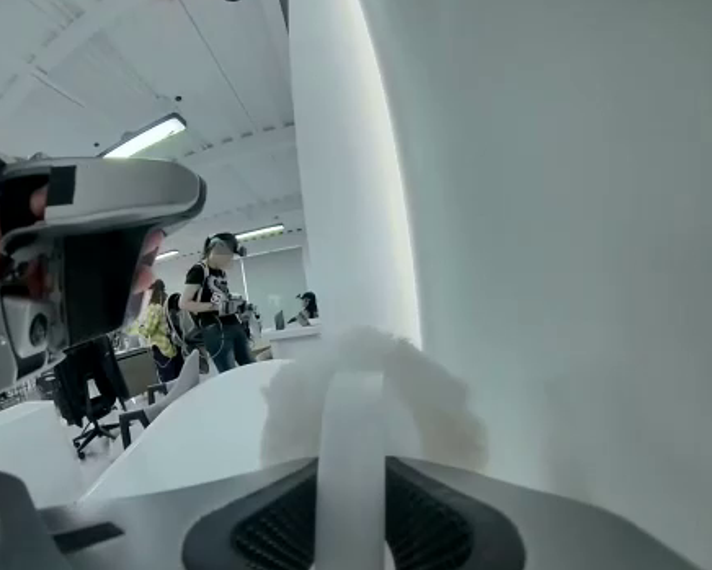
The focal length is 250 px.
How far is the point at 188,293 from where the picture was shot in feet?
4.822

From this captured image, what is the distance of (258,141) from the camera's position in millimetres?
2519

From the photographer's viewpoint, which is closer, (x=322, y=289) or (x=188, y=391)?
(x=322, y=289)

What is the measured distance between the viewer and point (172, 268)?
520.9 centimetres

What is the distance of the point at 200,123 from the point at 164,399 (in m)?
2.535

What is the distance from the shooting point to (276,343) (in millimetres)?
1431

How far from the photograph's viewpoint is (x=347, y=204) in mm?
438

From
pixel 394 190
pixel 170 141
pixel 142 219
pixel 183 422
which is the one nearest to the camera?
pixel 142 219

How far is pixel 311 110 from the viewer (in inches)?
17.75

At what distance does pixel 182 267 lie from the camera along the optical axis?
521.7 cm

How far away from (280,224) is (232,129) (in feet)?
8.108

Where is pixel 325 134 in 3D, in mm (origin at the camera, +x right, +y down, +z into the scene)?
(-56, -285, 446)

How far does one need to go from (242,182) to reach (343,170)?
3594 mm

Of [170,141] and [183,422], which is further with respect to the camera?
[170,141]

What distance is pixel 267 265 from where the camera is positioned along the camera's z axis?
5.723m

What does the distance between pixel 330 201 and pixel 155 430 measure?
3.174 feet

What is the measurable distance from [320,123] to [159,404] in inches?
42.67

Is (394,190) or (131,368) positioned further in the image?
(131,368)

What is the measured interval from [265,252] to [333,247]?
5.695 m

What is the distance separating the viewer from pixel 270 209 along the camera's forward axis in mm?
4433

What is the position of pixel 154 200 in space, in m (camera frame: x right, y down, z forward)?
(-0.097, -0.045, 0.102)

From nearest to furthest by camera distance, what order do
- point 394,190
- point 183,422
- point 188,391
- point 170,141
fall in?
point 394,190, point 183,422, point 188,391, point 170,141

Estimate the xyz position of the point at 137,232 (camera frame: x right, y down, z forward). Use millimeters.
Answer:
(-118, -33, 111)
